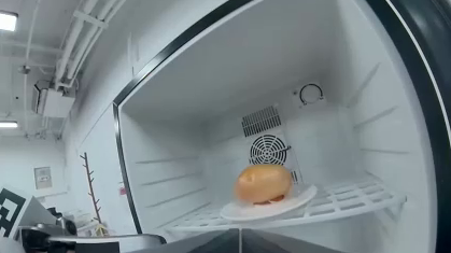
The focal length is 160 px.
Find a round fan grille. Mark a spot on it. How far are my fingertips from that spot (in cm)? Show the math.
Where the fingertips would meet: at (231, 224), depth ≈ 10.7 cm
Round fan grille: at (268, 150), depth ≈ 34.8 cm
Forward = object depth - fingertip depth = 34.8 - 10.7 = 24.1 cm
Right of the fingertips ≈ 6.5 cm
Down from the fingertips ≈ -4.9 cm
Straight-line distance = √(forward² + right² + down²) = √(24.1² + 6.5² + (-4.9)²) = 25.4 cm
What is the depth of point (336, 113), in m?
0.290
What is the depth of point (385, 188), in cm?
15.7
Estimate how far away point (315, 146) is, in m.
0.310
